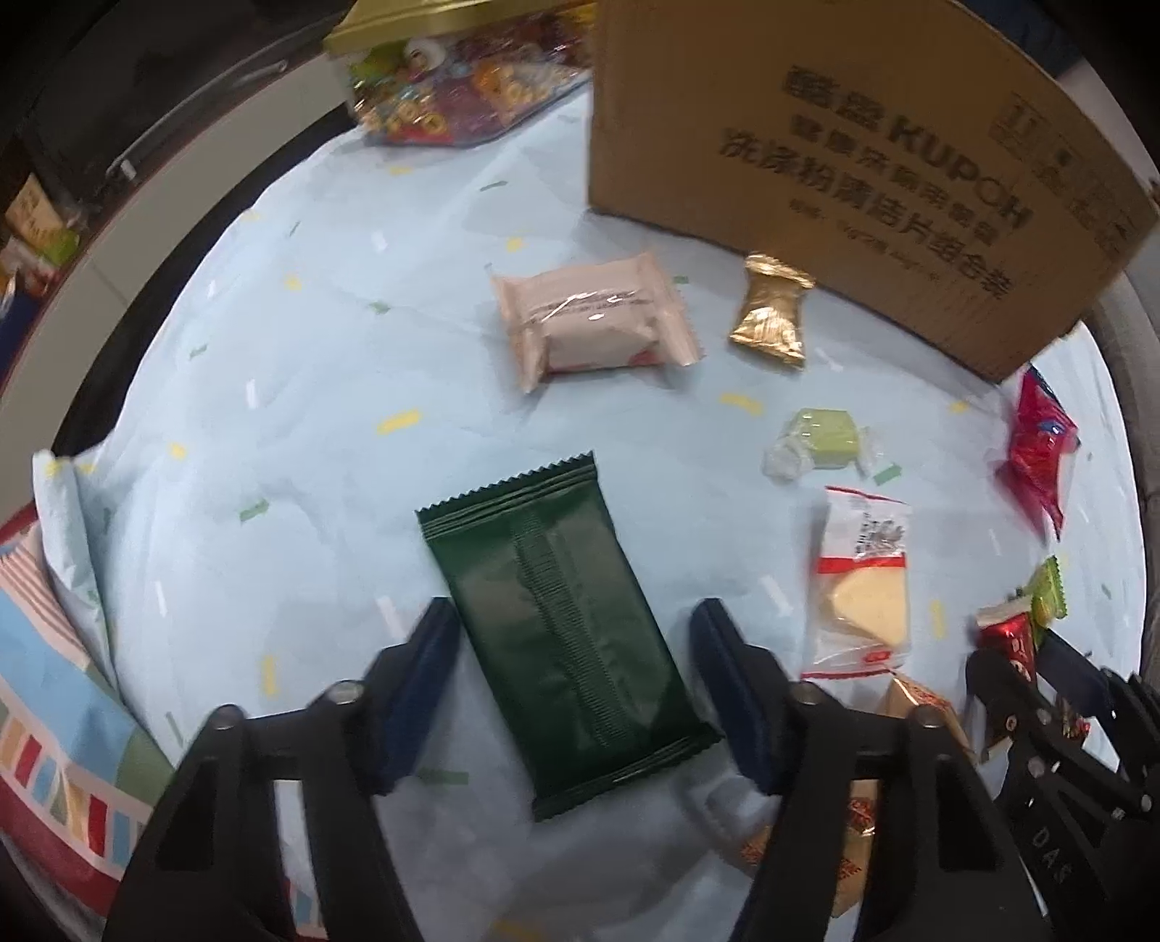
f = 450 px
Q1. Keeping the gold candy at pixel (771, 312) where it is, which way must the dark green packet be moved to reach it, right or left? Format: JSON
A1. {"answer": "right"}

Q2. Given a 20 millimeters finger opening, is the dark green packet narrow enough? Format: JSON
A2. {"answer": false}

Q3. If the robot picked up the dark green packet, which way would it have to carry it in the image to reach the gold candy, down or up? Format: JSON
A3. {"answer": "up"}

